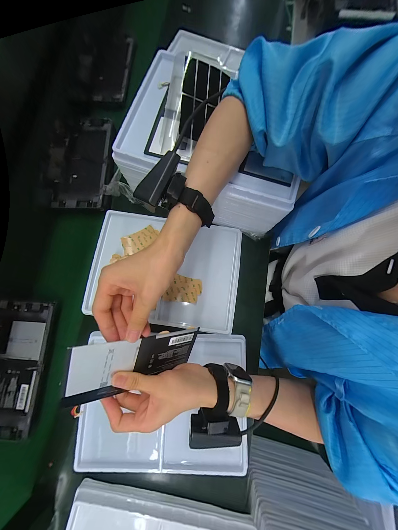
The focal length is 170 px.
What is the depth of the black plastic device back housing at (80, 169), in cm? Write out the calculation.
Endpoints: (84, 118), (84, 209)
True size ~ 23.5 cm
Size in pixels = 209 - 118 = 91 px
Distance from the camera = focal length * true size / size in pixels = 170 * 23.5 / 91 = 43.9 cm
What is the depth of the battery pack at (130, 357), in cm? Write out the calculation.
Endpoints: (65, 379), (195, 342)
True size ~ 18.8 cm
Size in pixels = sqrt((195 - 65)**2 + (379 - 342)**2) = 135 px
Distance from the camera = focal length * true size / size in pixels = 170 * 18.8 / 135 = 23.7 cm
